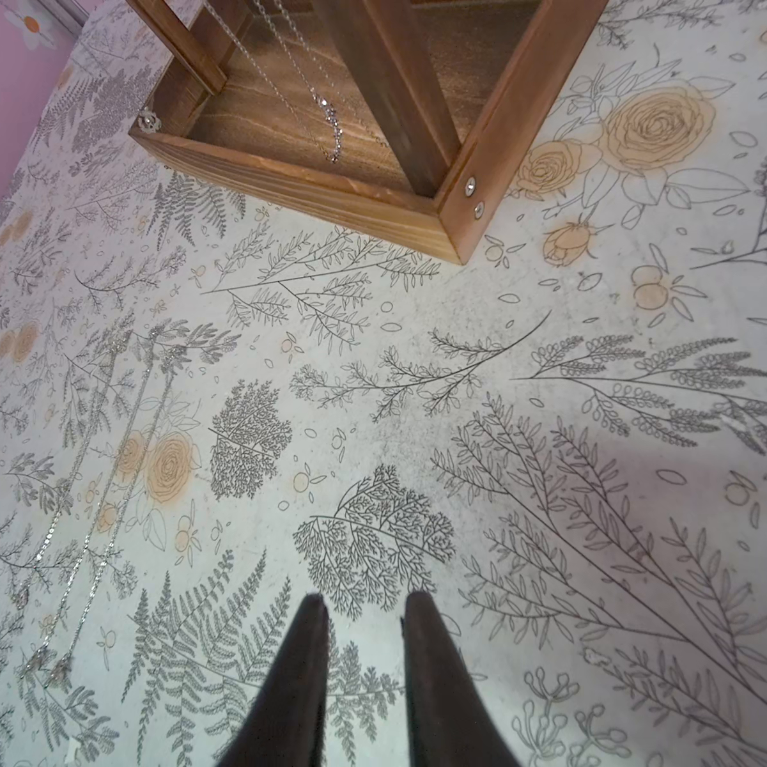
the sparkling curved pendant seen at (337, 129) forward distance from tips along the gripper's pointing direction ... 0.251 meters.
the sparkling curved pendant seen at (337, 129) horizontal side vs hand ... Left.
